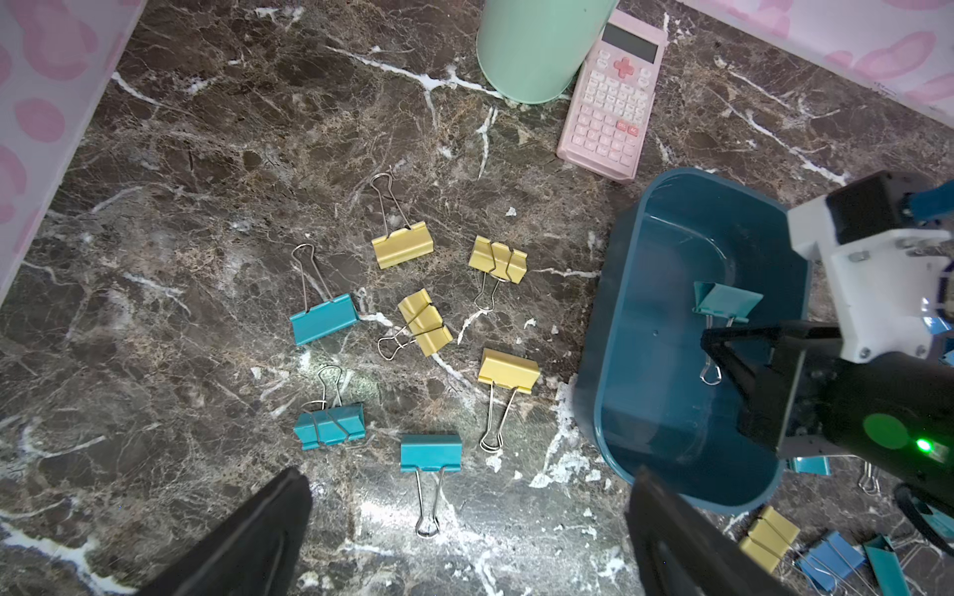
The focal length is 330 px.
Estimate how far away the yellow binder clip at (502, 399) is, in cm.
27.7
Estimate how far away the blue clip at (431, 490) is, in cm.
27.2
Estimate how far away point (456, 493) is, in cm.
29.0
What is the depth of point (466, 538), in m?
0.29
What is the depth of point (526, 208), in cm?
32.5
